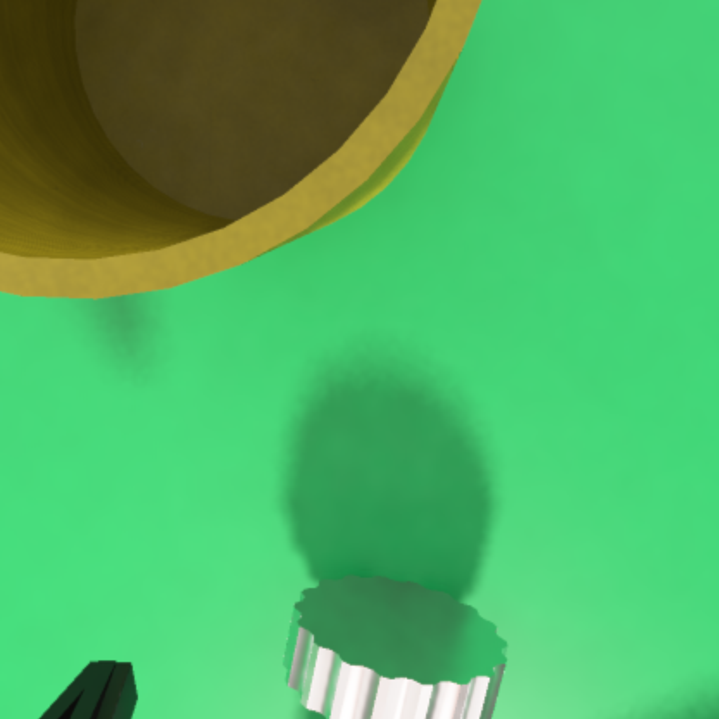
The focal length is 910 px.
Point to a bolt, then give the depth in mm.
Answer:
(381, 690), 140 mm

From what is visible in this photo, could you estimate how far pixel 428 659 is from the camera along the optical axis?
0.486ft

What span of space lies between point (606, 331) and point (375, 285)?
43mm

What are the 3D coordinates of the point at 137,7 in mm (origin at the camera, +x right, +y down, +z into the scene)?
(-37, -59, 157)

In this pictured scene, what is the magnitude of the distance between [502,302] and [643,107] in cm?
4.1

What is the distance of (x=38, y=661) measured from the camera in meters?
0.18

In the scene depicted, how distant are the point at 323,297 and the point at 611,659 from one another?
0.09 m

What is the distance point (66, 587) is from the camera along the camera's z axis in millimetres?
181

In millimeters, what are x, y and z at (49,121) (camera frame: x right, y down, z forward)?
(-45, -35, 135)

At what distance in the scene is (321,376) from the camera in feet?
0.56

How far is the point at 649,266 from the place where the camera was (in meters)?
0.17

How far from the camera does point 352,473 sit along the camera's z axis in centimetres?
17.4

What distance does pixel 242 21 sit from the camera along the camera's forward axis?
0.513 ft

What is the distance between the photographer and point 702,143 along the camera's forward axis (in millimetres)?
160

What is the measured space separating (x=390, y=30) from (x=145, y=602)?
0.384 ft
